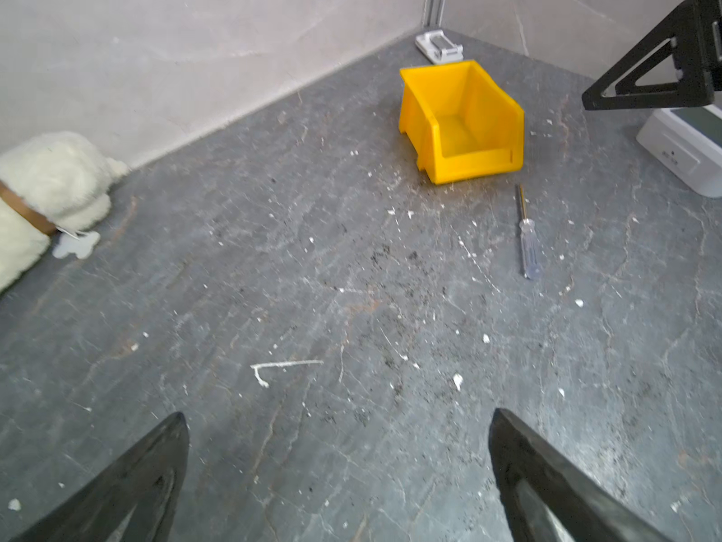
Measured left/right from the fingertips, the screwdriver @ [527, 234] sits 23 centimetres right.
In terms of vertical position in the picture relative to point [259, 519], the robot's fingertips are further up.
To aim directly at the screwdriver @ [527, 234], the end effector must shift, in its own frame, down.
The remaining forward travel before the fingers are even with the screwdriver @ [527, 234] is 29 centimetres.
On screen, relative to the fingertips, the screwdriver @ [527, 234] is higher.
